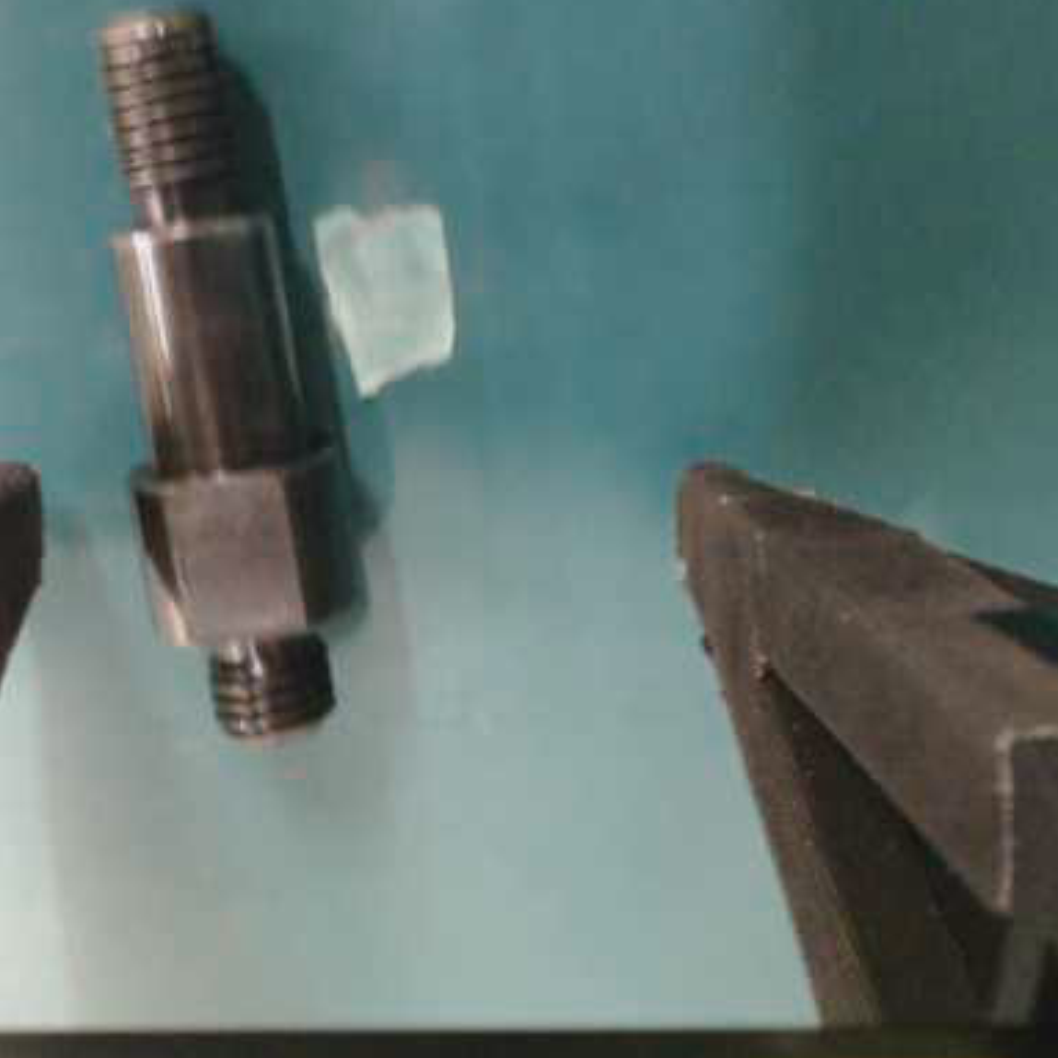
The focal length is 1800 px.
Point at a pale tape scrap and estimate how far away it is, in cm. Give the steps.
Location: (388, 296)
Edges: (373, 207), (407, 378)
Size in the image = √((407 − 373)² + (378 − 207)²) = 174 px
Real size ≈ 1.5 cm
Distance = focal length × real size ÷ size in the image = 1800 × 1.5 ÷ 174 = 15.5 cm
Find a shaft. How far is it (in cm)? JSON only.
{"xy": [216, 385], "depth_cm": 14.4}
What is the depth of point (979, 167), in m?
0.150
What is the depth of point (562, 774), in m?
0.167
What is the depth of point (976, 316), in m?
0.154
